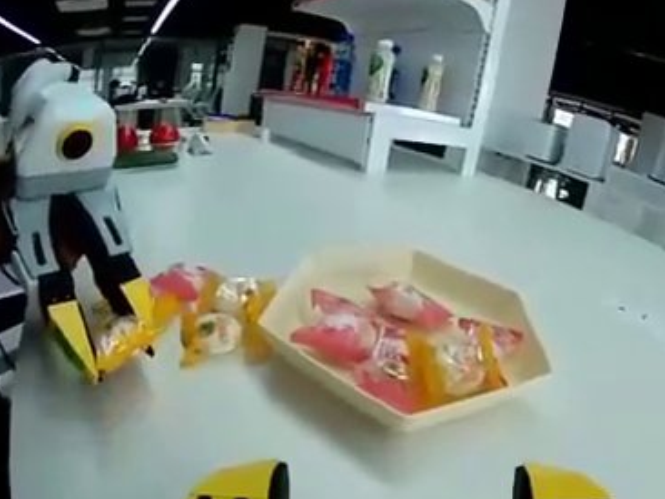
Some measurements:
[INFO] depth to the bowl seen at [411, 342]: 233 mm
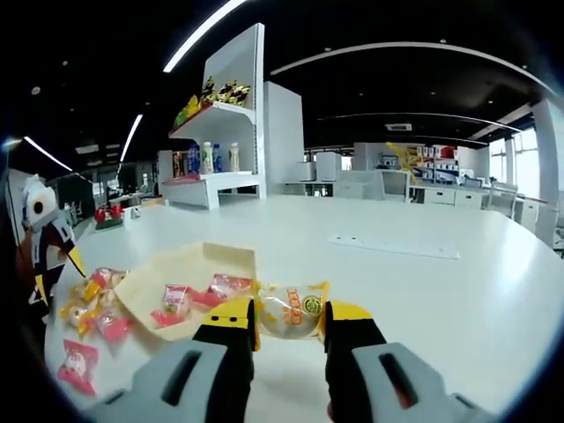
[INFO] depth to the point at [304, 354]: 126 mm
